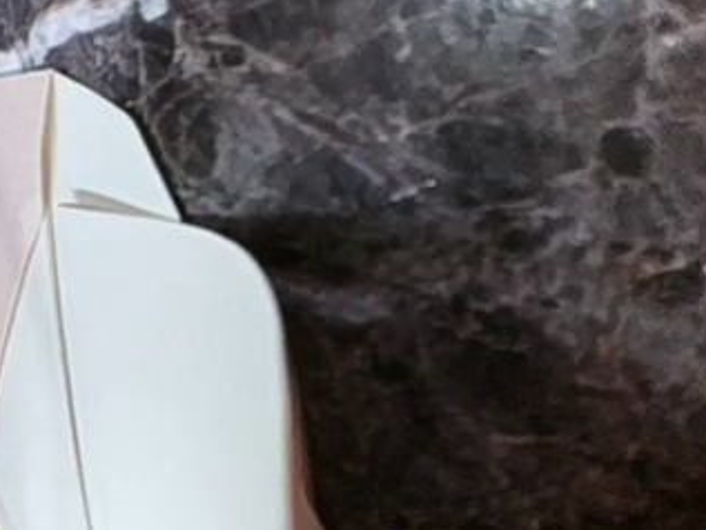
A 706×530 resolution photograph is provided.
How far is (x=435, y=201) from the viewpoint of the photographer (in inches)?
2.31

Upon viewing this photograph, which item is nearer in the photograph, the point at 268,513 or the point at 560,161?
the point at 560,161

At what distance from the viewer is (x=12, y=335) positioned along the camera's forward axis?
114 mm

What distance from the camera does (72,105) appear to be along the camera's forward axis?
3.48 inches

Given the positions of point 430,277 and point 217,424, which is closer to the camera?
point 430,277

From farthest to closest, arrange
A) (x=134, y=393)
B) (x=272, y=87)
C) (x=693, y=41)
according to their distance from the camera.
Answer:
1. (x=134, y=393)
2. (x=272, y=87)
3. (x=693, y=41)

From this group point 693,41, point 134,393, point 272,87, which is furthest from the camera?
point 134,393

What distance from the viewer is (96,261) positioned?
0.09 meters

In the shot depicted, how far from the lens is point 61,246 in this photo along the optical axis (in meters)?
0.10

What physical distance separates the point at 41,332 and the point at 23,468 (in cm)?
3.3

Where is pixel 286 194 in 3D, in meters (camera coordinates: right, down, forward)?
(-0.006, -0.006, 0.069)

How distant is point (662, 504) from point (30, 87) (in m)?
0.09

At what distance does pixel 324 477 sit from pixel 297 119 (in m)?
0.03

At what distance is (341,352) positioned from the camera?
0.223ft

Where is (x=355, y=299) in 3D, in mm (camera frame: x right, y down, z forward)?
(0, 3, 66)

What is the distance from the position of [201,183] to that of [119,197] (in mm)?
15

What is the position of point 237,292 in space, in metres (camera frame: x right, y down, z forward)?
(-0.012, 0.003, 0.075)

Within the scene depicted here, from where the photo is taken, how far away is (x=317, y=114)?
64 millimetres

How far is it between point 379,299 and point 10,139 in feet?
0.22

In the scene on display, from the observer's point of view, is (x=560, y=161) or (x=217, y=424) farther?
(x=217, y=424)

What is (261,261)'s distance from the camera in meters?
0.07

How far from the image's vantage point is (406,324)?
0.206 ft
